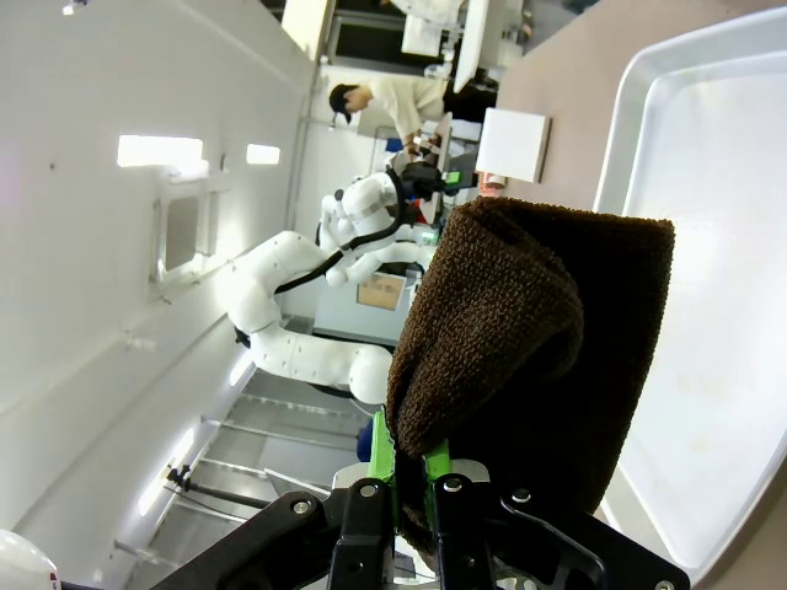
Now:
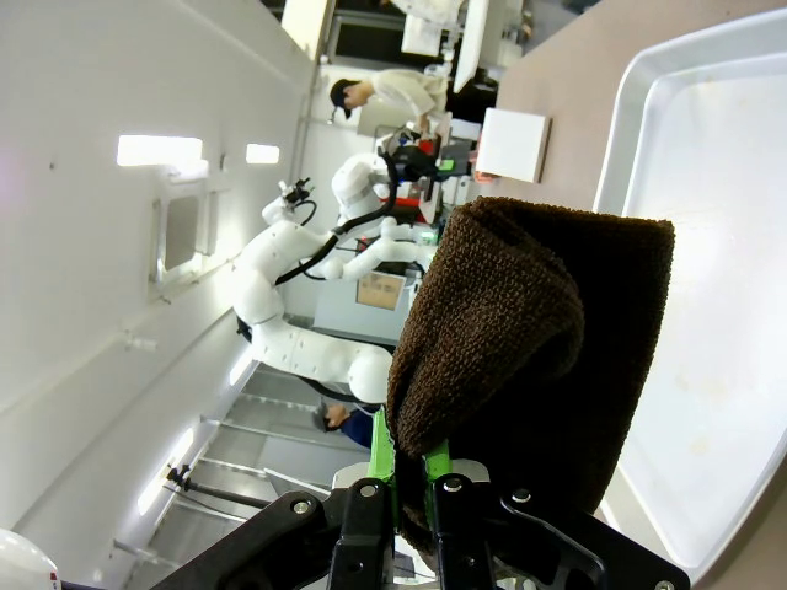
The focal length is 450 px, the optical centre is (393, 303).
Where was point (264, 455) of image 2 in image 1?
[265, 455]
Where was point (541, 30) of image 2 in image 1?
[541, 30]
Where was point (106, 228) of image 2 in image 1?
[106, 228]
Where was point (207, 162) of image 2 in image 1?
[207, 163]
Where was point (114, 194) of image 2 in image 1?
[115, 195]
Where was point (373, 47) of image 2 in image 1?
[373, 47]
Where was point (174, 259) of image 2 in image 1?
[174, 260]
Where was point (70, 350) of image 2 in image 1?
[71, 351]
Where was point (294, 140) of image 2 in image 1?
[294, 141]
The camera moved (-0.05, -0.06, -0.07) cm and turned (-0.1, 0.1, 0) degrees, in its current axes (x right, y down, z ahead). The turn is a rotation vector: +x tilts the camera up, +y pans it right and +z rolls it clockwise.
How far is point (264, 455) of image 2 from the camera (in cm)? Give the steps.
In image 1: (265, 455)
Lens distortion: too large to triangulate
Depth by eye ≈ 395.1 cm
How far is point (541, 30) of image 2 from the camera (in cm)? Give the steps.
In image 1: (541, 30)
Lens distortion: too large to triangulate
Depth by eye ≈ 322.8 cm
